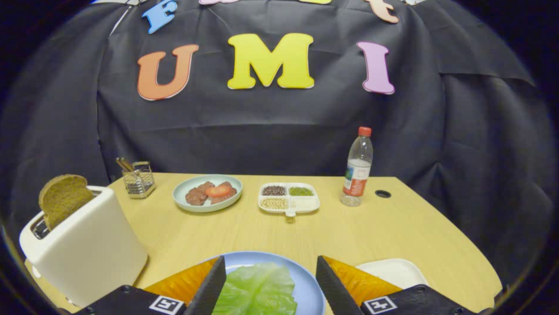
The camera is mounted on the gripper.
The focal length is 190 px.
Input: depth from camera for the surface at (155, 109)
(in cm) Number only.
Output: 69.7
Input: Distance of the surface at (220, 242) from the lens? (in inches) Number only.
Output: 12.9
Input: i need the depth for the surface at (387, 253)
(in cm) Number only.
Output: 28.7
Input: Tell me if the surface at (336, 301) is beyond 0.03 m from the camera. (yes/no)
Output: Yes.
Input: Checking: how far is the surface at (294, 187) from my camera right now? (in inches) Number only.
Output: 22.9
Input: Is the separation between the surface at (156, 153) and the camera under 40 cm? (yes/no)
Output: No.
